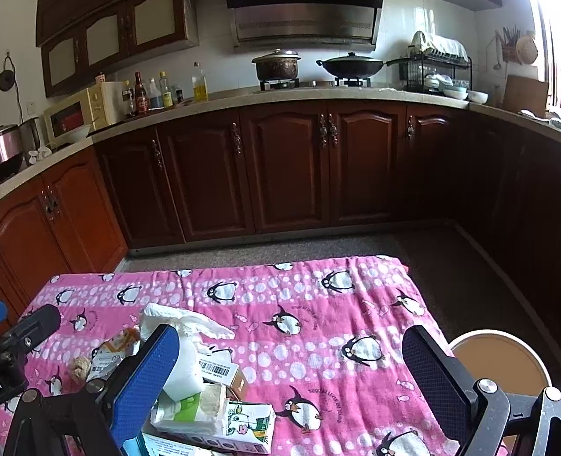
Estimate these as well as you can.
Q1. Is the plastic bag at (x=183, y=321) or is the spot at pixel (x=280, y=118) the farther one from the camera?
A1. spot at pixel (x=280, y=118)

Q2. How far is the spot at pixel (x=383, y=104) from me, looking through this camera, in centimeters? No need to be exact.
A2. 114

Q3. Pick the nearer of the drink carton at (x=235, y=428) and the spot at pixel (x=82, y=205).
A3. drink carton at (x=235, y=428)

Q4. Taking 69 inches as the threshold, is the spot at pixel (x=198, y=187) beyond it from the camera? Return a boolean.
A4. False

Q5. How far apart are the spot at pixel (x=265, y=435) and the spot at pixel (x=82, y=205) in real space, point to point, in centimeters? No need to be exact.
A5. 131

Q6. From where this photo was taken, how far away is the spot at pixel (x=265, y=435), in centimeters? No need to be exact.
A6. 20

